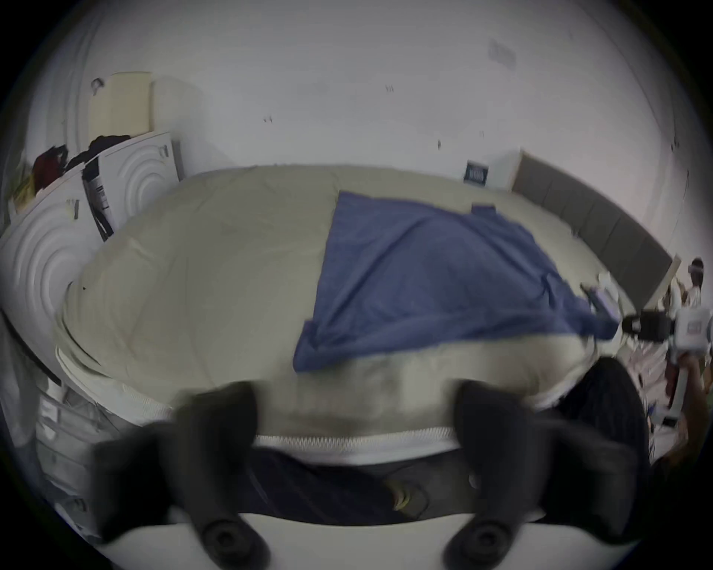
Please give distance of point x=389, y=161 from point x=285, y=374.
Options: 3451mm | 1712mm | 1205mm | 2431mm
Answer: 1205mm
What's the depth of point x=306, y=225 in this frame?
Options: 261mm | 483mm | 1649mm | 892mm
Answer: 483mm
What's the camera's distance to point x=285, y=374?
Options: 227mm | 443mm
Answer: 227mm
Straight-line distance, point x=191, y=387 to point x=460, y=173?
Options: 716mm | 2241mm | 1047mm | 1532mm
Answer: 1532mm
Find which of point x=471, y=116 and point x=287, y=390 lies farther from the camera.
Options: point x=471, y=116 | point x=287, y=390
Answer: point x=471, y=116
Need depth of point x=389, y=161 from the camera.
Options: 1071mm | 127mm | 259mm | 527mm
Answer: 1071mm
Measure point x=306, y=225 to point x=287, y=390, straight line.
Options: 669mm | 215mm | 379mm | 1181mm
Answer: 379mm
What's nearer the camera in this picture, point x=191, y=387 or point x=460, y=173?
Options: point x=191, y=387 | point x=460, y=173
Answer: point x=191, y=387
